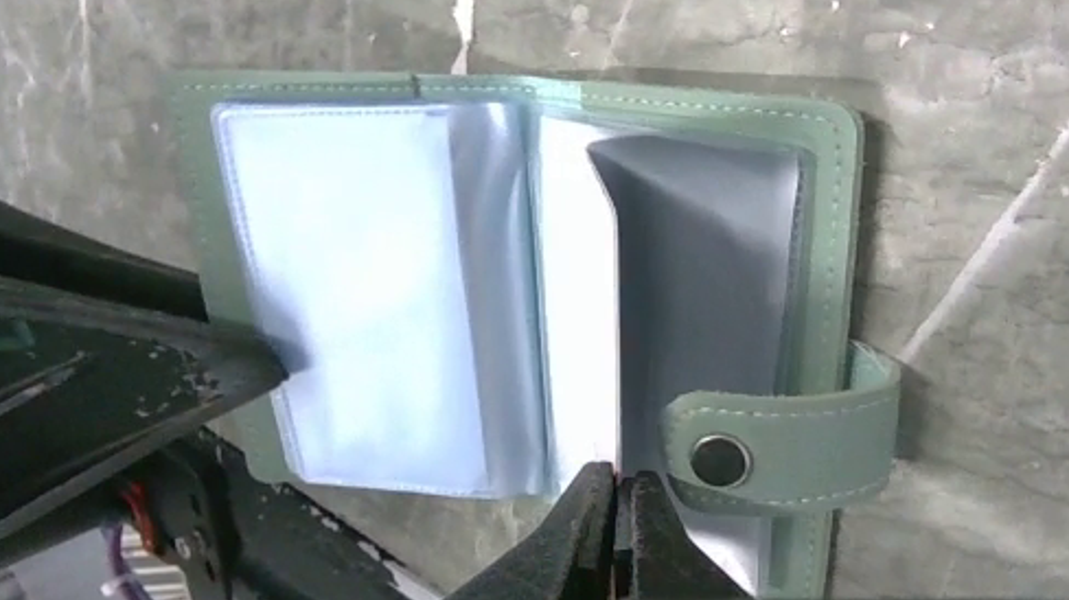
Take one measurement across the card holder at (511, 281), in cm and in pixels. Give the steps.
Physical size ≈ 9.5 cm
Edges: (516, 493), (548, 81)
Apparent size = √((548 - 516)² + (493 - 81)²) = 413 px
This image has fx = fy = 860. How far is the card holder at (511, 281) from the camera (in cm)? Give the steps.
Distance from the camera = focal length · physical size / apparent size = 860 · 9.5 / 413 = 19.8 cm
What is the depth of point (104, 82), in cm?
29.2
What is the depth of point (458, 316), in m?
0.187
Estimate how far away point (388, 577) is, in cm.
28.8
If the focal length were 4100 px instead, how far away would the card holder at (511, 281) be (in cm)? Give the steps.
Distance from the camera = focal length · physical size / apparent size = 4100 · 9.5 / 413 = 94.3 cm
